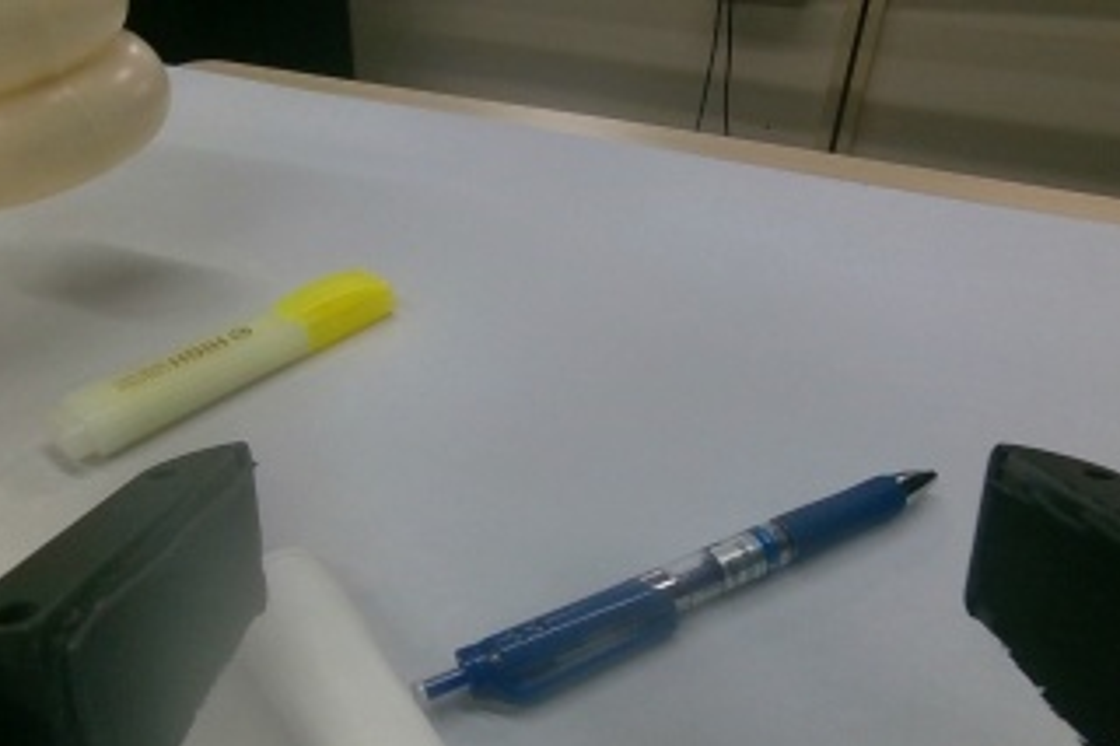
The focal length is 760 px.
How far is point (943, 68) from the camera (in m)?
1.289
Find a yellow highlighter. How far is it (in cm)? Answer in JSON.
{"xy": [127, 408], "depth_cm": 22.5}
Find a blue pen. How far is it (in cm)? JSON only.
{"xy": [544, 656], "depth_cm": 16.3}
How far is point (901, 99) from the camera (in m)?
1.341
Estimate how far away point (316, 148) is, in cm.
43.0
